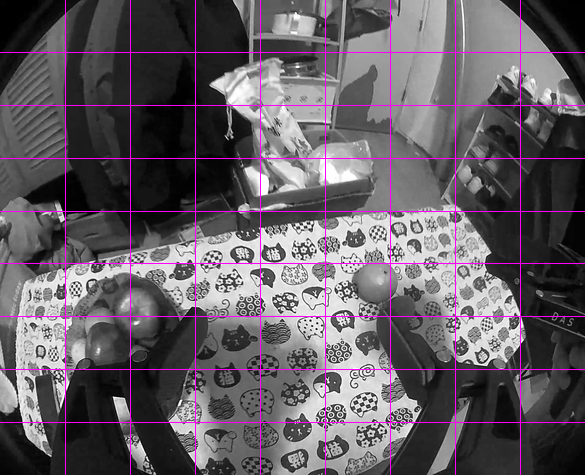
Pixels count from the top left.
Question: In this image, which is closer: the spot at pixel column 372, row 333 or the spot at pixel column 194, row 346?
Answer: the spot at pixel column 194, row 346

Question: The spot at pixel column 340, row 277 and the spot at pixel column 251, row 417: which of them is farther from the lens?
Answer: the spot at pixel column 340, row 277

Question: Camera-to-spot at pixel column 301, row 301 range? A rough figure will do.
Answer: 13 inches

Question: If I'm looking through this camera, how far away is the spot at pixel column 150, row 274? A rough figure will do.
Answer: 13 inches

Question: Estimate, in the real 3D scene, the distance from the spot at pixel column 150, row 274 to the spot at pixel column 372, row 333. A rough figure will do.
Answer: 15 inches

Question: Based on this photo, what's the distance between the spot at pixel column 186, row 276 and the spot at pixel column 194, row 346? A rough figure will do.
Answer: 10 inches

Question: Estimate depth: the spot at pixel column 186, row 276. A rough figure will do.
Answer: 13 inches

